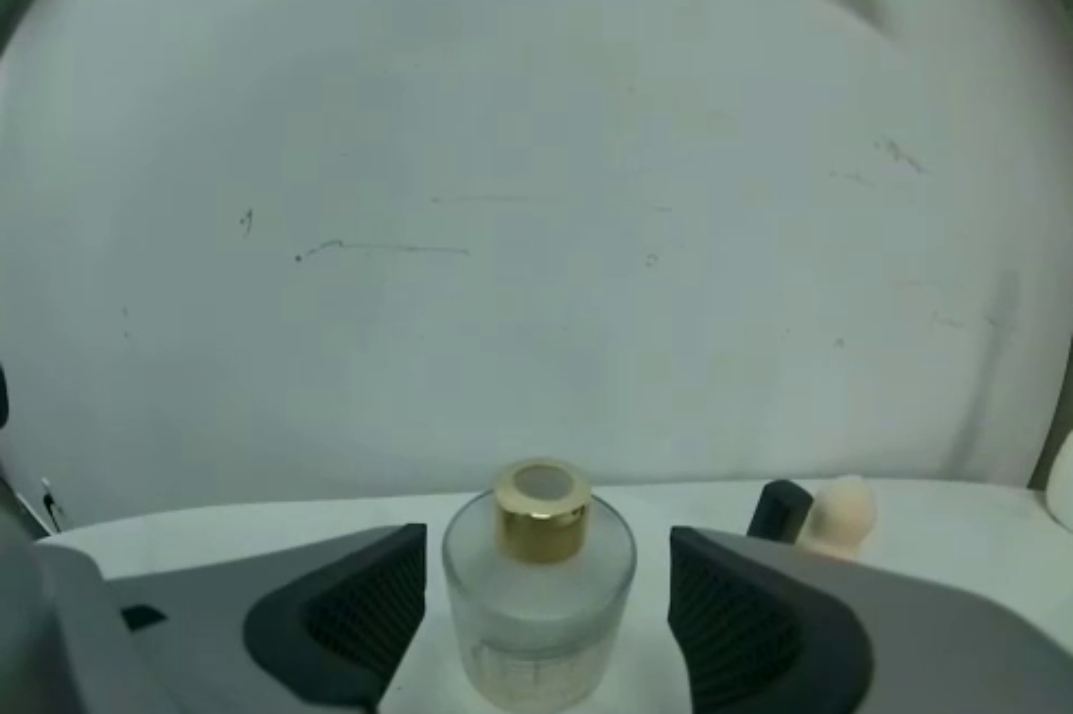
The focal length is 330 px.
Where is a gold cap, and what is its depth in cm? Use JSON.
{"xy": [539, 496], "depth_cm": 9.2}
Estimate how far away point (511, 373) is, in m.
0.236
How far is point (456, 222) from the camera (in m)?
0.212
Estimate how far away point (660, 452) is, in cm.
24.8
